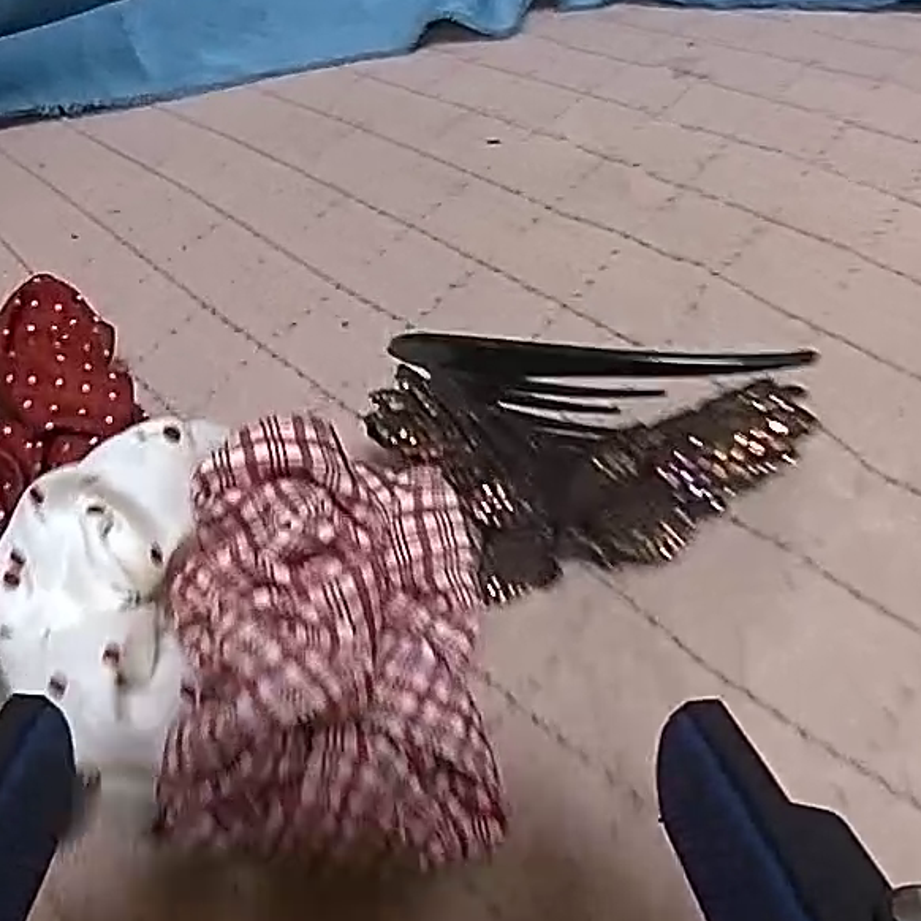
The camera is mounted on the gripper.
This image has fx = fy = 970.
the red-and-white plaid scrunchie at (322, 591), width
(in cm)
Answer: 5.5
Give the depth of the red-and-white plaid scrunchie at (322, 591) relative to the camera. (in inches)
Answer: 6.3
